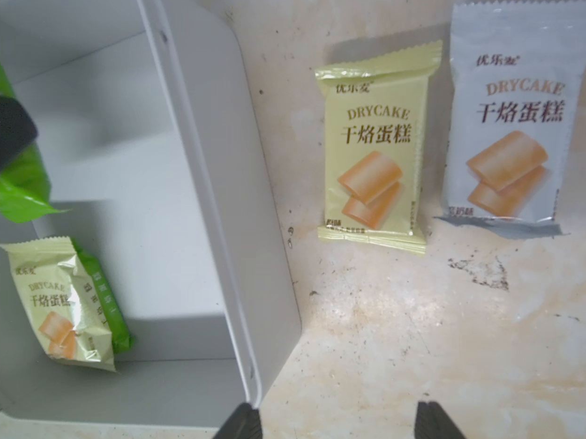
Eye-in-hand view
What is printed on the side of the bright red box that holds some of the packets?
The box is white or grey, not red.
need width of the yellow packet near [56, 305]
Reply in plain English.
Around 4.5 cm, I'd say.
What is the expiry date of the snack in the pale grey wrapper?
I can't tell its expiry date from this photo.
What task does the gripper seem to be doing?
It seems to be sorting or packing wrapped snacks into or out of a box.
